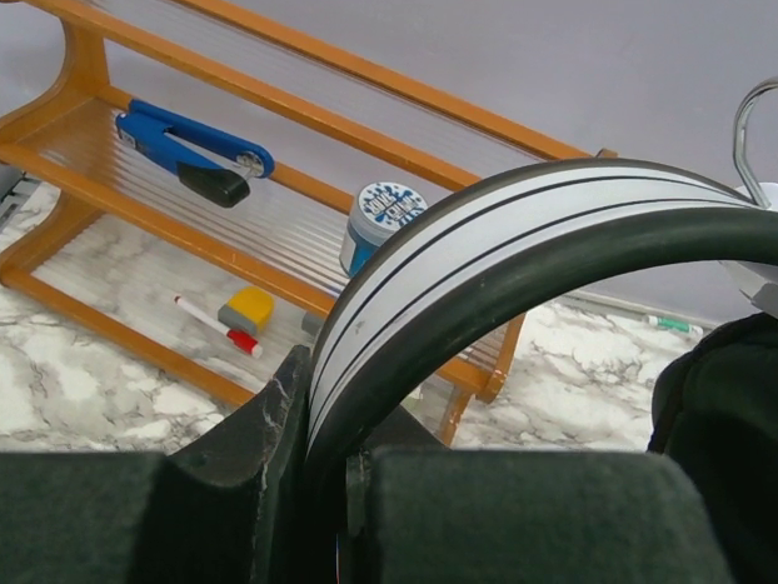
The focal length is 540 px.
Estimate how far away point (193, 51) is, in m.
0.394
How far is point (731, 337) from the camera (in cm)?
13.0
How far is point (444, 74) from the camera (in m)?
0.548
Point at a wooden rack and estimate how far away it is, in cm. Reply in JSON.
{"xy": [54, 139], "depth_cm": 52.1}
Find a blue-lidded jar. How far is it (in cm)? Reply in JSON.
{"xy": [388, 203], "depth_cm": 43.8}
